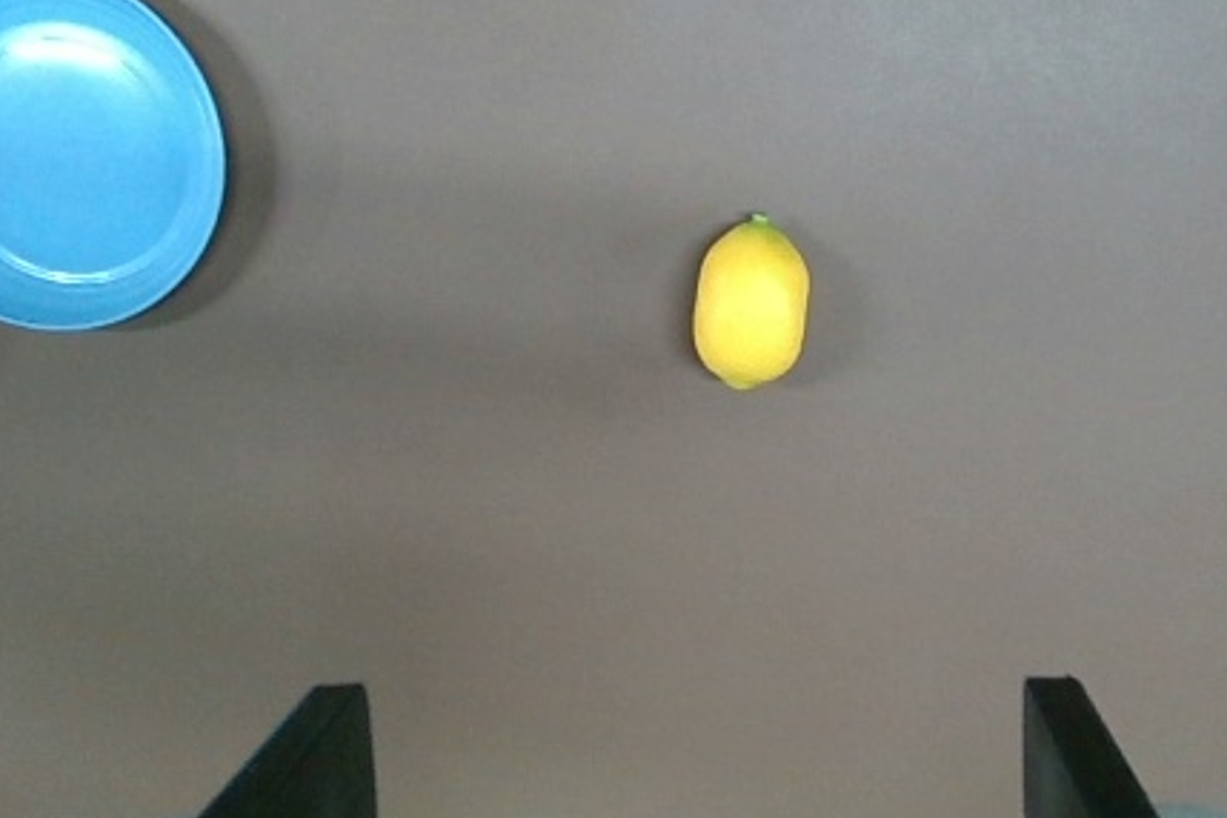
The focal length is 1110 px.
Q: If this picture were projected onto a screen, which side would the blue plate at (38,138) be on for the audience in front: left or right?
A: Left.
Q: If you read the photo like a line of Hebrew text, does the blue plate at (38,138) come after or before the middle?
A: After.
